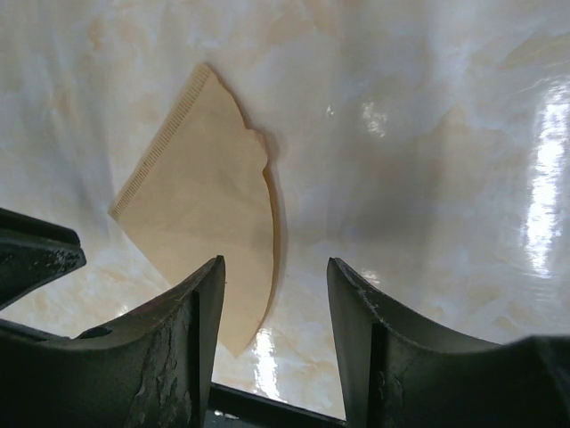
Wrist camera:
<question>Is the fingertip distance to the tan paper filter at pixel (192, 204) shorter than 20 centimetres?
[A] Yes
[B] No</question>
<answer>[A]</answer>
